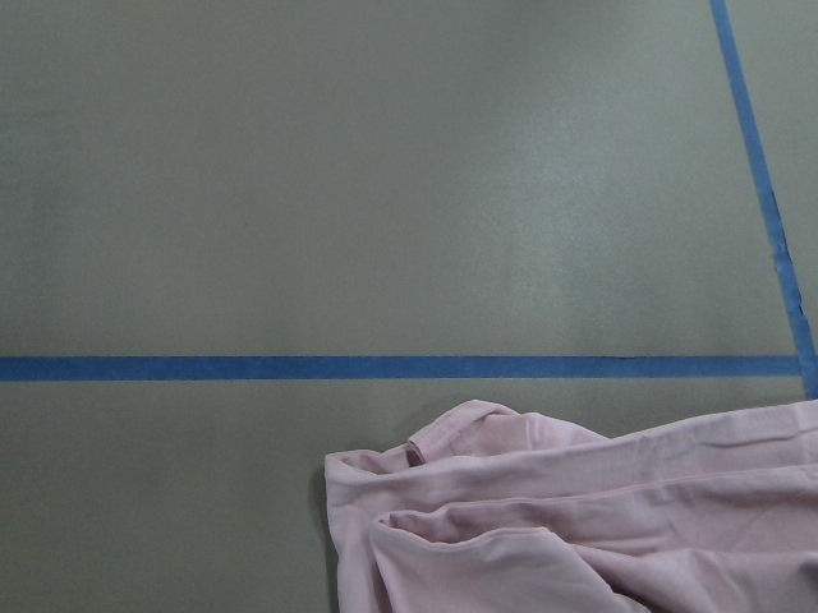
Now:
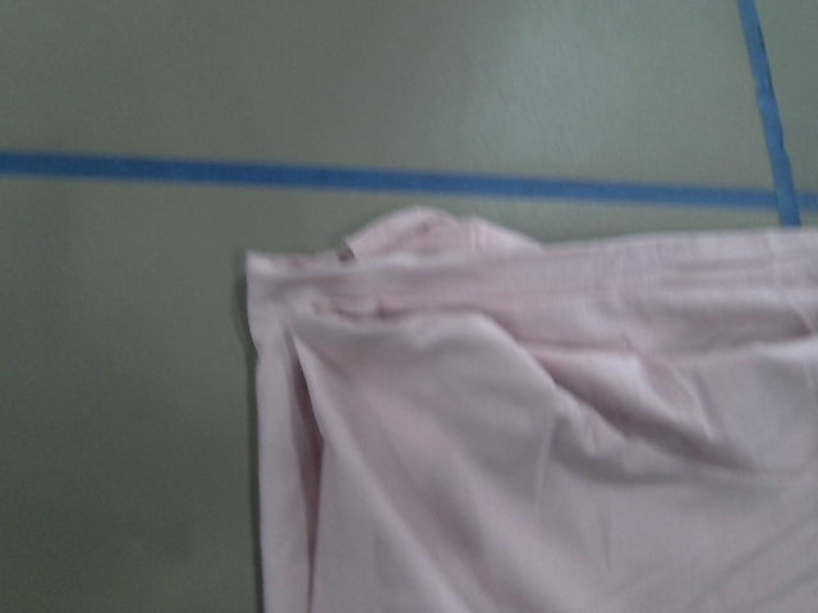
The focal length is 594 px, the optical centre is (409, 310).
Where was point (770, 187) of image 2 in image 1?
[792, 353]
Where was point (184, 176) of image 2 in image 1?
[262, 373]
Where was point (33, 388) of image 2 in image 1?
[130, 590]
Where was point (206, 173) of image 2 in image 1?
[281, 368]
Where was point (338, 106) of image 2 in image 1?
[397, 296]
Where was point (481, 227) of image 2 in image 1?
[535, 419]
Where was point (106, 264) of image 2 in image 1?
[194, 463]
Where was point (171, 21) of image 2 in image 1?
[244, 221]
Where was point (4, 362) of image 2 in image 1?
[103, 564]
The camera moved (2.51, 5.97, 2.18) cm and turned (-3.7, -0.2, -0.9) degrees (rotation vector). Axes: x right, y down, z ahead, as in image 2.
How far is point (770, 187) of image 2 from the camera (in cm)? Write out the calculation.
Same point in image 1: (792, 353)
Lens distortion: small
Corrected for the turn = (792, 353) rotated by (3.7, 0.2, 0.9) degrees = (793, 321)
Parallax in y = 321 - 187 = 134 px
Pixels from centre = 321 - 310 = 11 px
Depth = (focal length * move down - pixels from centre * move ahead) / parallax = (594 * 5.97 - 11 * 2.18) / 134 = (3546.18 - 23.98) / 134 = 3522.2 / 134 = 26.3 cm
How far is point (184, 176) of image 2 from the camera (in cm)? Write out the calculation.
Same point in image 1: (262, 373)
Lens distortion: small
Corrected for the turn = (262, 373) rotated by (3.7, 0.2, 0.9) degrees = (264, 332)
Parallax in y = 332 - 176 = 156 px
Pixels from centre = 332 - 310 = 22 px
Depth = (focal length * move down - pixels from centre * move ahead) / parallax = (594 * 5.97 - 22 * 2.18) / 156 = (3546.18 - 47.96) / 156 = 3498.22 / 156 = 22.4 cm
